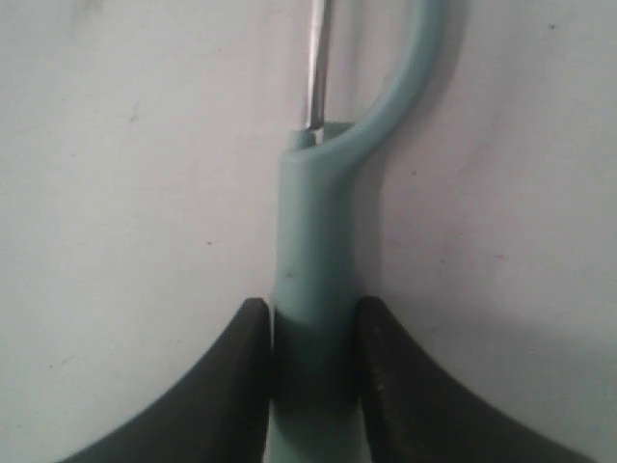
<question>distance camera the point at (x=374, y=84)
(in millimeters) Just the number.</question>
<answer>111</answer>
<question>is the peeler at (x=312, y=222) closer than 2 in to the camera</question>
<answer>no</answer>
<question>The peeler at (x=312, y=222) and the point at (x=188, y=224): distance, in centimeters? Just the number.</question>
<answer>3.5</answer>
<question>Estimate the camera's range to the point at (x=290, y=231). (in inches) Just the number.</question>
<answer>4.3</answer>
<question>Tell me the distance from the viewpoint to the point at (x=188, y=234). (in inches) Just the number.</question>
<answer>4.9</answer>
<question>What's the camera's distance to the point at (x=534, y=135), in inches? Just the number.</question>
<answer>4.3</answer>
